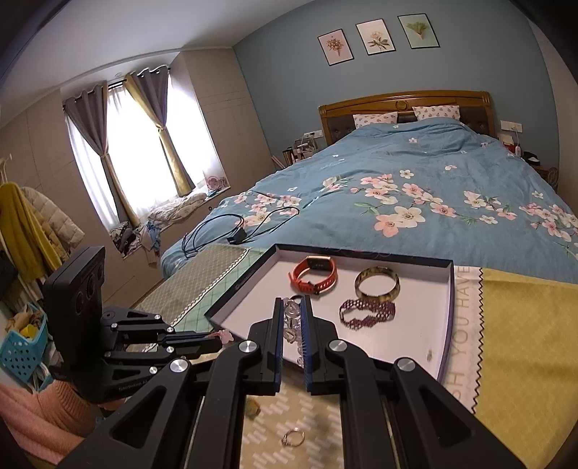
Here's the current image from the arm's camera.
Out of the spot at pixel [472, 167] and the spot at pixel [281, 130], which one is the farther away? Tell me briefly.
The spot at pixel [281, 130], it's more distant.

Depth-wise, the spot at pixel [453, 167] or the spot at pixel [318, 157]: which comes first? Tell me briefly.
Should be the spot at pixel [453, 167].

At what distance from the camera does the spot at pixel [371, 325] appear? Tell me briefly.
23.6 centimetres from the camera.

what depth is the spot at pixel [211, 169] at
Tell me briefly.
Depth: 248.6 centimetres.

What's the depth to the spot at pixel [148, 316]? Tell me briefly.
It's about 19.1 centimetres away.

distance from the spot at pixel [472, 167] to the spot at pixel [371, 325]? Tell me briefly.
Estimated: 103.3 centimetres.

